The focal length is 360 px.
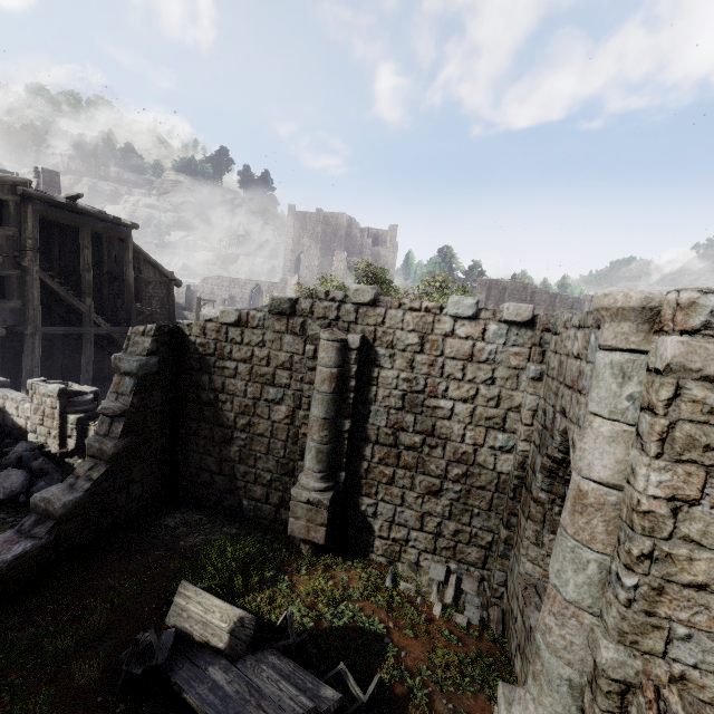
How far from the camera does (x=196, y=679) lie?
5.23 meters

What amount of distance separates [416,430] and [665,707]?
581 cm

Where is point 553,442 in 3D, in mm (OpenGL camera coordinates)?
(3344, -1449, -6062)

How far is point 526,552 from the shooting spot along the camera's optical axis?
22.4 feet

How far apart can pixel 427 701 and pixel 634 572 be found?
15.7 feet

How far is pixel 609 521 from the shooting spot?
324cm

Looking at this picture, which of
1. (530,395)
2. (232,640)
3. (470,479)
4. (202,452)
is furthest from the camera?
(202,452)

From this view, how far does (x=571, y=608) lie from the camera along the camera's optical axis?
11.4 ft

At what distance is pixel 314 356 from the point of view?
866cm

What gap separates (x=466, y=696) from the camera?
597cm

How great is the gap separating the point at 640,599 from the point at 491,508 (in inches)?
214

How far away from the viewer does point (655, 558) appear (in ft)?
9.53

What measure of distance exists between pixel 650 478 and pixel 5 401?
17.3m

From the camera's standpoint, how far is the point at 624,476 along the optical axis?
3.19 metres

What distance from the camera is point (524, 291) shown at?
43.2 m

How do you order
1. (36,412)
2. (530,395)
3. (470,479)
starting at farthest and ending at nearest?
(36,412), (470,479), (530,395)

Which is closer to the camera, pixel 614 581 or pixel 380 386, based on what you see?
pixel 614 581

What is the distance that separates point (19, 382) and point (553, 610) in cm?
2197

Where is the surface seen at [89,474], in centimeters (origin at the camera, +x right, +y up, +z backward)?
(-618, -272, -826)

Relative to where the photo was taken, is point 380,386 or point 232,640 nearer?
point 232,640

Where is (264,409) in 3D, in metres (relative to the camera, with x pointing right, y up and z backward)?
(-2.46, -1.41, -9.52)

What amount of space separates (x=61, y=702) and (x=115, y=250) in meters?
21.0

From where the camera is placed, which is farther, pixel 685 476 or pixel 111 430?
pixel 111 430
